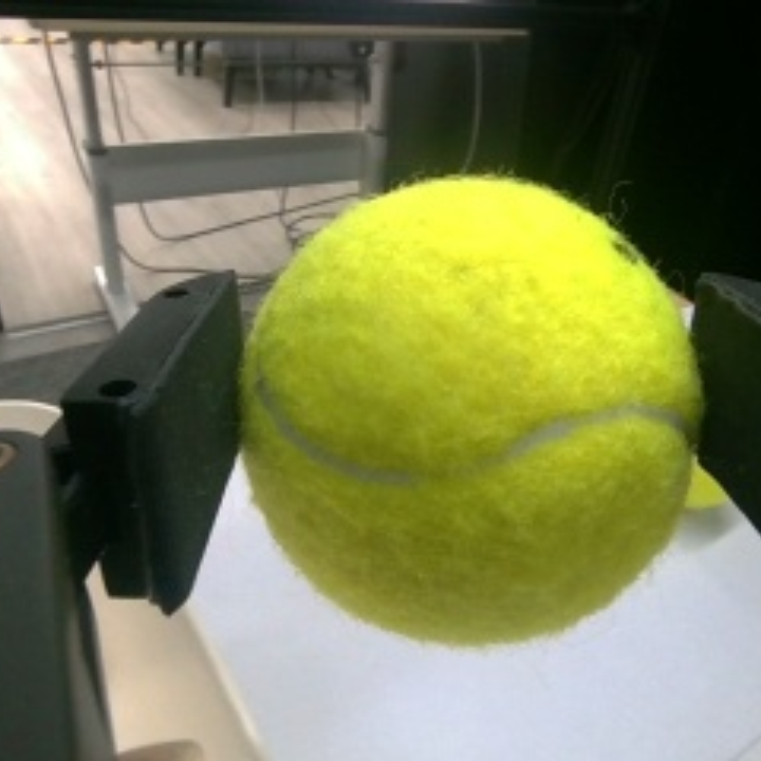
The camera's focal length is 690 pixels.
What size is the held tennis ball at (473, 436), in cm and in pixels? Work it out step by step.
Actual size ≈ 6.8 cm
Opposite edges: (461, 175), (484, 644)
Apparent size = sqrt((484 - 461)^2 + (644 - 175)^2) = 470 px
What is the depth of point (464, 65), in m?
1.90
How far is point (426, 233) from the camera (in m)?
0.09
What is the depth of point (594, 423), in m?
0.09
